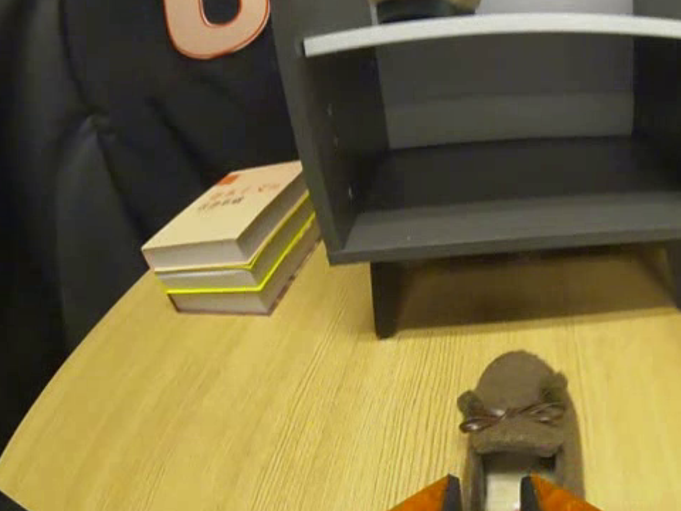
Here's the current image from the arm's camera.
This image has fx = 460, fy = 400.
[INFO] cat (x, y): Can't see any cat.
